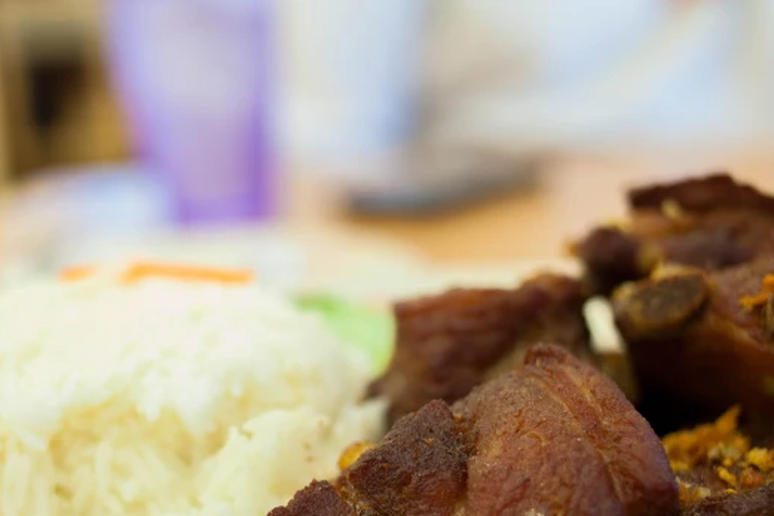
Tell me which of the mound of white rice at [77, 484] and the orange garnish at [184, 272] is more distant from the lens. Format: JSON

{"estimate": "orange garnish"}

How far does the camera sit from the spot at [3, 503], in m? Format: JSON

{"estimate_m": 0.224}

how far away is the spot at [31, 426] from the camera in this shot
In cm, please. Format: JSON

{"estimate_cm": 22.9}

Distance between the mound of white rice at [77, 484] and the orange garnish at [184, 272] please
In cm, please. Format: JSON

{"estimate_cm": 7.2}

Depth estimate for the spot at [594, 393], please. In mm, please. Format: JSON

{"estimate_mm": 202}

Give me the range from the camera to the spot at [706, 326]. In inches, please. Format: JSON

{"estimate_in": 8.6}

